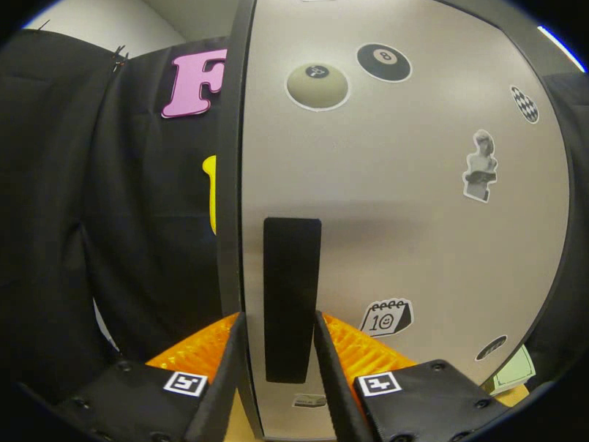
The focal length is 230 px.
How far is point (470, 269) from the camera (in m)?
0.142
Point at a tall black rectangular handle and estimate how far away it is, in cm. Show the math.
Pixel: (290, 300)
Endpoints: (263, 300), (316, 300)
Size in pixels = 316 - 263 = 53 px
True size ≈ 3.4 cm
Distance from the camera = focal length * true size / size in pixels = 230 * 3.4 / 53 = 14.8 cm
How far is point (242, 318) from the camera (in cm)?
14.3
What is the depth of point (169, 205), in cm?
45.1
